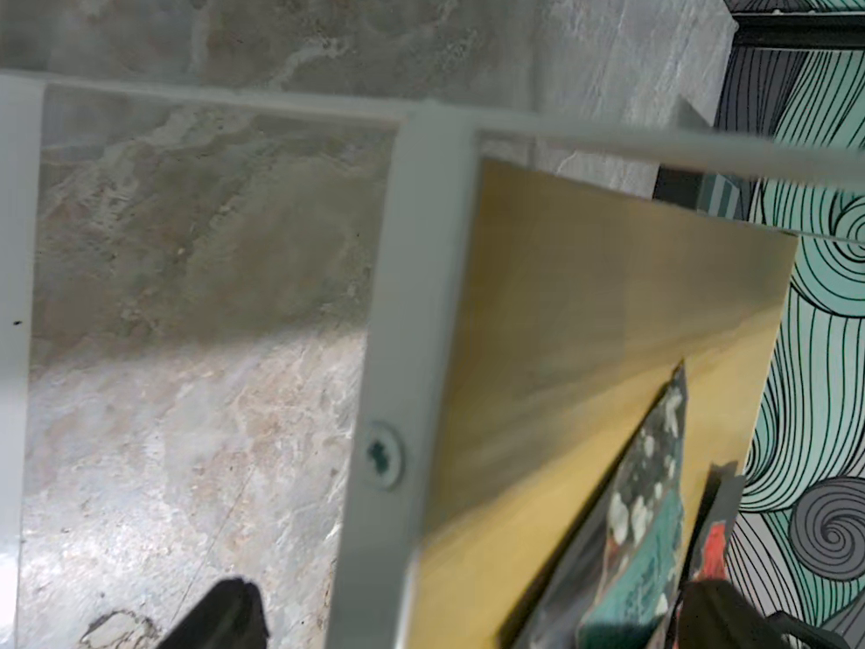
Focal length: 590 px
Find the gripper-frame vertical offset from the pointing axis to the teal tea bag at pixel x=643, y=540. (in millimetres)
32 millimetres down

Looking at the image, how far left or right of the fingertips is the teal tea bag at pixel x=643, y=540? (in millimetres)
42 millimetres right

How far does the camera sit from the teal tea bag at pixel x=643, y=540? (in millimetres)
145 millimetres

